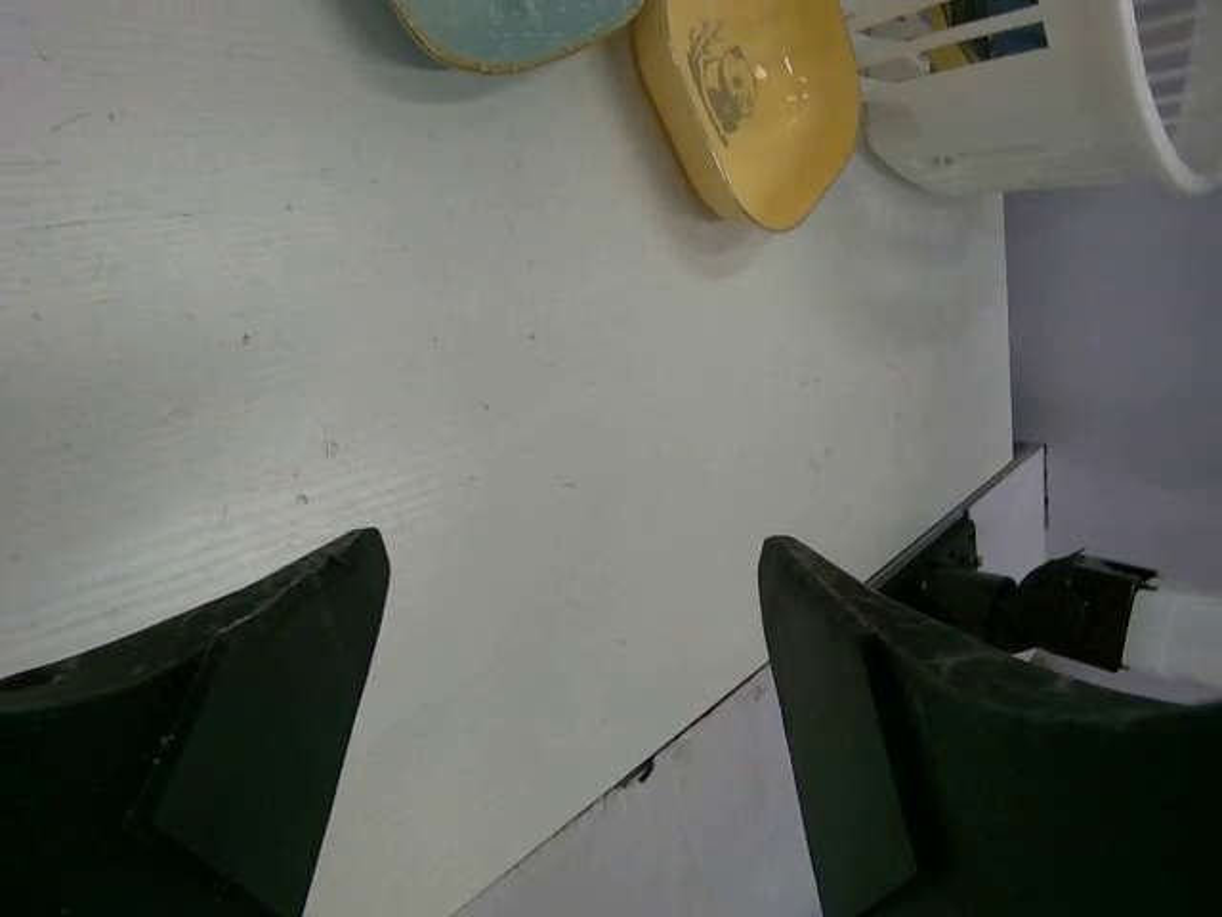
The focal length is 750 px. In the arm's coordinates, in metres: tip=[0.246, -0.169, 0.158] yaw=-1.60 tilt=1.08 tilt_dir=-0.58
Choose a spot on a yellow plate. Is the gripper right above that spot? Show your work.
Yellow plate: pixel (755, 96)
Spot straight below the gripper: (288, 504)
Gap right in the image ~ 0.244 m
Gap up in the image ~ 0.207 m
Image right, in the arm's axes = (cos(yaw), sin(yaw)) = (cos(-1.60), sin(-1.60)) = (-0.029, -1.000)
Image up, in the arm's axes = (-sin(yaw), cos(yaw)) = (1.000, -0.029)
Move = gap right * image right + gap up * image up = 0.244 * (-0.029, -1.000) + 0.207 * (1.000, -0.029) = (0.200, -0.250) m
Goal = tip + move = (0.246, -0.169) + (0.200, -0.250) = (0.446, -0.419) m
Distance to move = sqrt(0.200**2 + (-0.250)**2) = 0.320 m
Lined up (within 0.02 m)? 0.320 >= 0.02, so no
